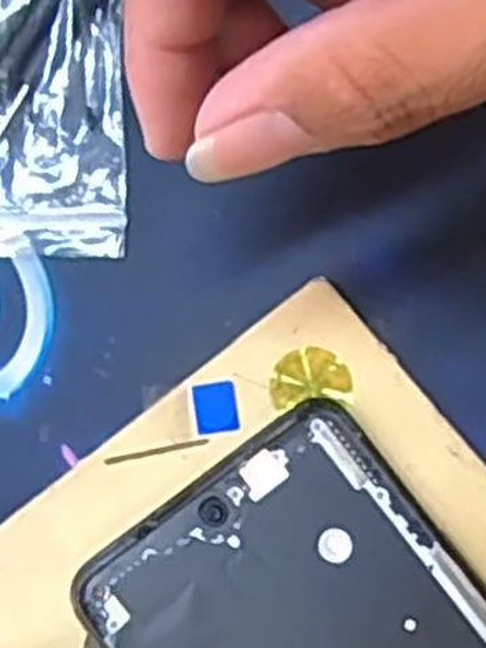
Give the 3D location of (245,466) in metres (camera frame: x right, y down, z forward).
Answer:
(0.000, 0.032, 0.213)

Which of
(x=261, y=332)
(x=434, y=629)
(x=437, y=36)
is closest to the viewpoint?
(x=437, y=36)

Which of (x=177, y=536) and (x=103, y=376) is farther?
(x=103, y=376)

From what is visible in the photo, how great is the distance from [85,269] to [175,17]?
0.087 m

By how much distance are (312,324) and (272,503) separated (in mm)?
45

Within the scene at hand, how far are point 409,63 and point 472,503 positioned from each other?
11.4cm

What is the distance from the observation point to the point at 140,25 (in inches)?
6.60

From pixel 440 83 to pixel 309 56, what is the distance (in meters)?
0.021

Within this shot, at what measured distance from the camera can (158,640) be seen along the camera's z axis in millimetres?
205

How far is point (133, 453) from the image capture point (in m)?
0.223

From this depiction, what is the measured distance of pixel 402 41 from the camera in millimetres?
146

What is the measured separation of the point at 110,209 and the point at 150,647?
0.350 feet

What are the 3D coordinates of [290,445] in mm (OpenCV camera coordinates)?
(11, 28, 215)

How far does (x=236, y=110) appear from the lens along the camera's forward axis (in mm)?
160

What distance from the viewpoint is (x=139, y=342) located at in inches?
9.21

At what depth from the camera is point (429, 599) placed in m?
0.209

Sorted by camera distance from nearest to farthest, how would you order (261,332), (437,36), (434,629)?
(437,36), (434,629), (261,332)

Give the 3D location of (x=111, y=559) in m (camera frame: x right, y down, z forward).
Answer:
(-0.029, 0.053, 0.208)

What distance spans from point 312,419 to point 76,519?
0.060 metres

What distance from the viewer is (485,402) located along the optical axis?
230 mm

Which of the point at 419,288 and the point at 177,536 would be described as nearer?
the point at 177,536

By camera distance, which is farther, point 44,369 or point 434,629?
point 44,369

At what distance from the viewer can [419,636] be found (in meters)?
0.208
